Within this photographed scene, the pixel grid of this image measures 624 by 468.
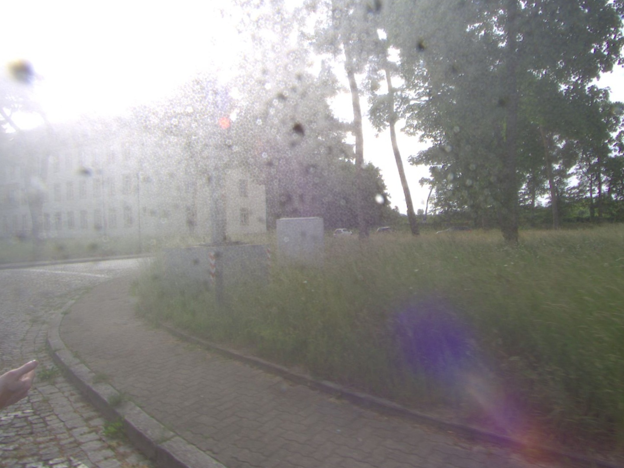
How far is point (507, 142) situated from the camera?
53.5 ft

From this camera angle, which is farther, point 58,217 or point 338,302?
point 58,217

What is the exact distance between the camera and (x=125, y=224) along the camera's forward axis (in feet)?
162

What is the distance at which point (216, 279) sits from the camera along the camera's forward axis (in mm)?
6626

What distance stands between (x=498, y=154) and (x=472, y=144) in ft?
3.52

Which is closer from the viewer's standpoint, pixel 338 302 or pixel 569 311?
pixel 569 311

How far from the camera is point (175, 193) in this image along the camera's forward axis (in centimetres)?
4745

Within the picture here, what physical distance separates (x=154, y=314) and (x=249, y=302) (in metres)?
1.82

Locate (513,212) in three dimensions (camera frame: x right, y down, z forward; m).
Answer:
(7.98, -0.83, 16.20)

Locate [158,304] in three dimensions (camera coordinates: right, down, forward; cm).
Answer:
(-256, 113, 734)

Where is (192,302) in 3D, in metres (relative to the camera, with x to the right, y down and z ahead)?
(-1.88, 1.04, 6.87)

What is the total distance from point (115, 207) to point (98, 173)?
5.11 meters

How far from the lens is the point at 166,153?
153 ft

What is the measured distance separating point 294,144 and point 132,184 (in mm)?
42154

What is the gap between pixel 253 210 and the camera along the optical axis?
5726 centimetres

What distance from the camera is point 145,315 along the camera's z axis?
24.2 feet

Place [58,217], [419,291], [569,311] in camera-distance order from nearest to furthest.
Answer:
1. [569,311]
2. [419,291]
3. [58,217]

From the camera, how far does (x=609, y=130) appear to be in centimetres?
1489

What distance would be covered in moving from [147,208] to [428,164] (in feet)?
120

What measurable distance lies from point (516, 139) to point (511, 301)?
14594mm

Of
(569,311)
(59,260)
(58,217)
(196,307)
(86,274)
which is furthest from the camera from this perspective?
(58,217)

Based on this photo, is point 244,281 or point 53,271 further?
point 53,271

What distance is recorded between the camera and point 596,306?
2.95 meters
